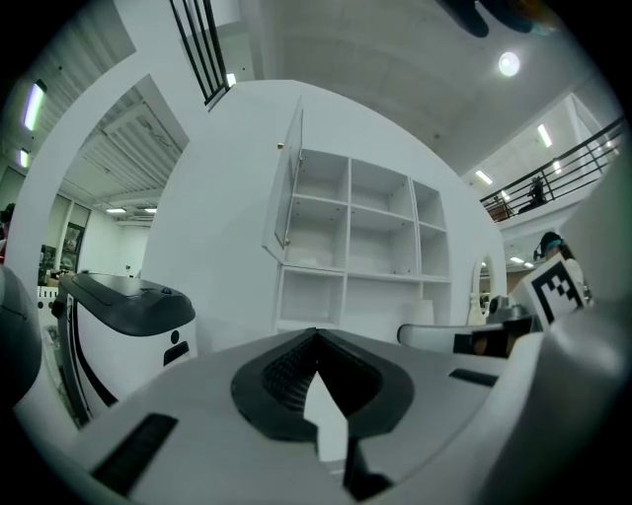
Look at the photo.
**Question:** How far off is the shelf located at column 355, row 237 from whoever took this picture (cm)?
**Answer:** 93.6

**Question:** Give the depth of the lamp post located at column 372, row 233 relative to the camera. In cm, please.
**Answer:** Not found

